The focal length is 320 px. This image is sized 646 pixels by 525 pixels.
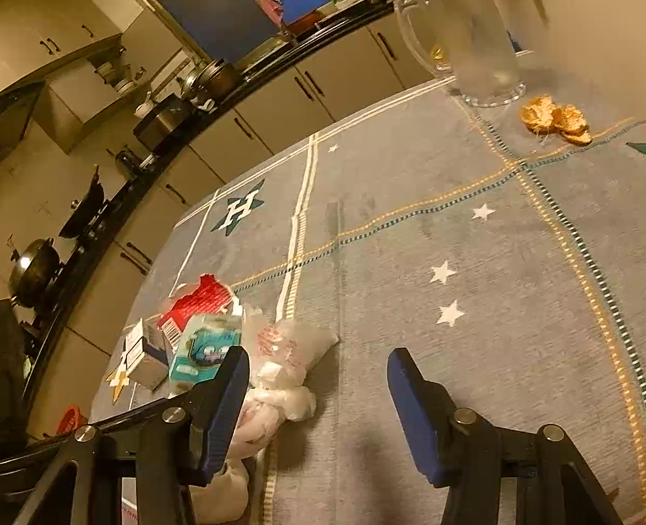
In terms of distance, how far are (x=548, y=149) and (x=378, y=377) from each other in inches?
8.49

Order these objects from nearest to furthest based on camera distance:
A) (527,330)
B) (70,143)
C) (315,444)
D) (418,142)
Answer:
1. (527,330)
2. (315,444)
3. (418,142)
4. (70,143)

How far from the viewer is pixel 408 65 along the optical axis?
1.138 metres

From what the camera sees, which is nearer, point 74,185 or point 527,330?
point 527,330

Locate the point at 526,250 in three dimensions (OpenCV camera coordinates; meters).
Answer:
(0.122, -0.008, 0.160)

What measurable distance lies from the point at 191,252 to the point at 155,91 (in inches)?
78.88

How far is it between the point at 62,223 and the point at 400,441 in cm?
180.2

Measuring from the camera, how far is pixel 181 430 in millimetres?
68

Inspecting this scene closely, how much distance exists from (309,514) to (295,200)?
309 millimetres

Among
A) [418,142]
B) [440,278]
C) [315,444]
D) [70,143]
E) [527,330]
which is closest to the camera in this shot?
[527,330]

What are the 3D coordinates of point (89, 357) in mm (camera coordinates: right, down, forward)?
(-764, 306, 788)

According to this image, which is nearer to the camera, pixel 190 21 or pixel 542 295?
pixel 542 295

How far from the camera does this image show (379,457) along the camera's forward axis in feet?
0.442

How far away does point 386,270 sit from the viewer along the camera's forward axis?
21.5cm

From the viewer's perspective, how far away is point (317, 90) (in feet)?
4.186

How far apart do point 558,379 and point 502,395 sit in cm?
2.9

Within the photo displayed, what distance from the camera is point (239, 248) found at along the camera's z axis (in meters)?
0.361

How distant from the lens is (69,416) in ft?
1.254

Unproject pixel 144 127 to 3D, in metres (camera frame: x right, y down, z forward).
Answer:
(-0.973, -0.748, 1.413)

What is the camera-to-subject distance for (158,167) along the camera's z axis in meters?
1.308

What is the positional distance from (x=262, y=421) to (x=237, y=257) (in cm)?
22.7

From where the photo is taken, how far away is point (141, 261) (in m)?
1.101

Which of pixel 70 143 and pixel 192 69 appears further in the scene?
pixel 192 69
